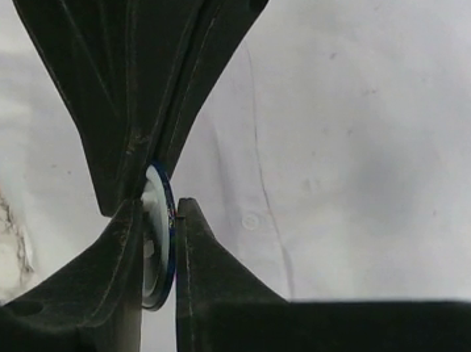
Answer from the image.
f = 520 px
**Question:** How far from the tips of my gripper is the brooch @ <158, 233>?
**Answer:** 1.2 centimeters.

